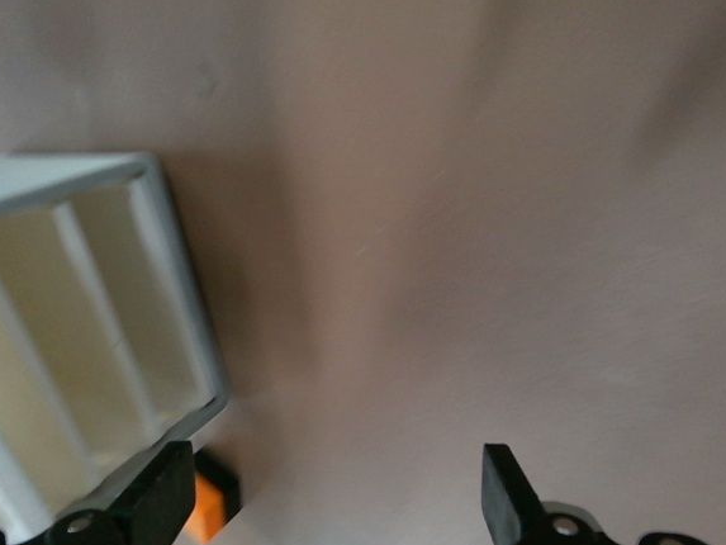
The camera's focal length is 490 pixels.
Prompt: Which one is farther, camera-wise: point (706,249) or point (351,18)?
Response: point (351,18)

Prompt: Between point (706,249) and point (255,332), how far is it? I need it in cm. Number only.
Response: 36.2

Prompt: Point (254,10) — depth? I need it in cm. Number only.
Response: 31.9

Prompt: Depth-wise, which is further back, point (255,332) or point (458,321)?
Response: point (255,332)

